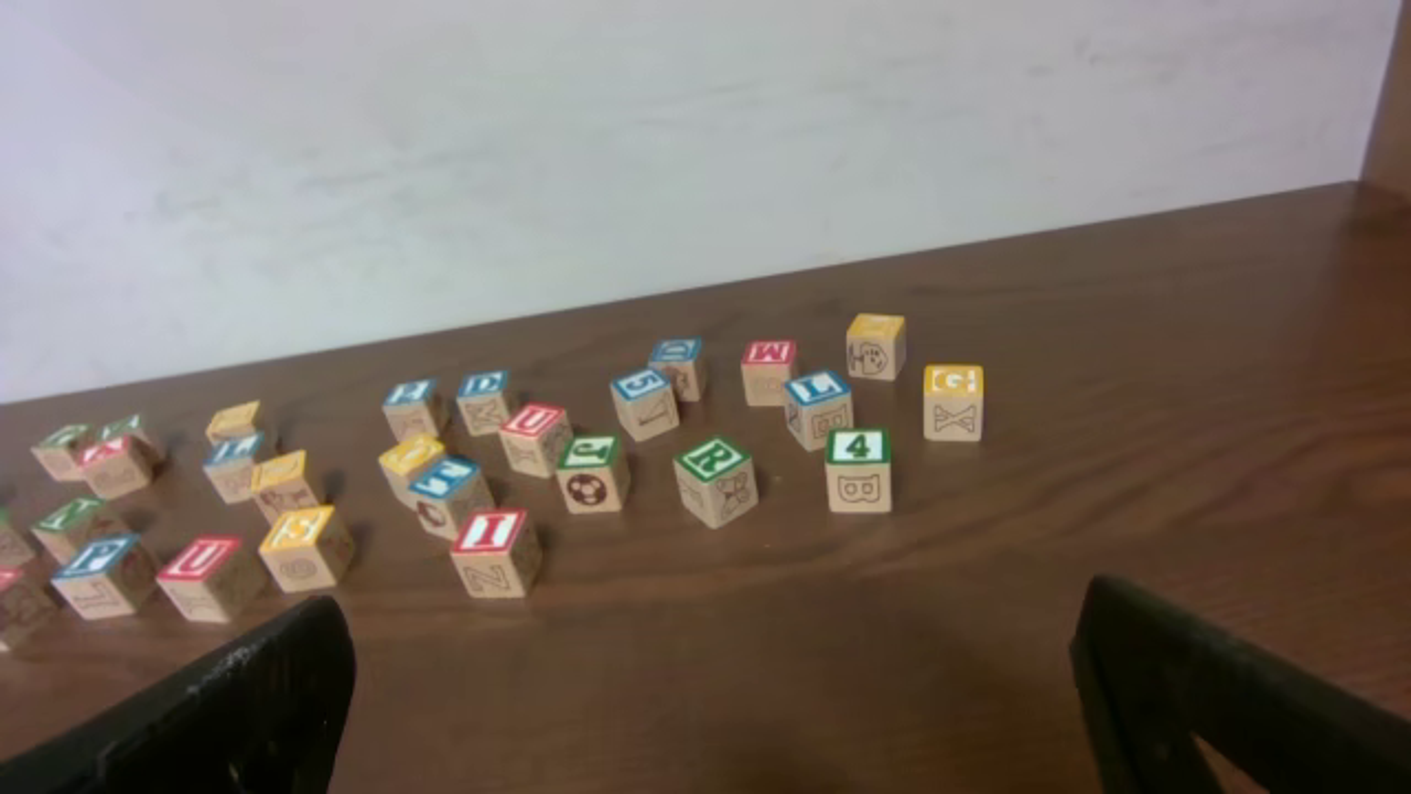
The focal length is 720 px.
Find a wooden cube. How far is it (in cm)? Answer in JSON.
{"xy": [305, 550], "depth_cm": 35.5}
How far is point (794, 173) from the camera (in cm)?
57.4
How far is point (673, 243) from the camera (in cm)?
60.2
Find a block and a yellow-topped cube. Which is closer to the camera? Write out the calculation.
Block: pixel (717, 486), depth ≈ 34.8 cm
Yellow-topped cube: pixel (878, 329), depth ≈ 44.5 cm
Comparison: 34.8 < 44.5
Closer to the camera: block
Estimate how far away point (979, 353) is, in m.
0.455
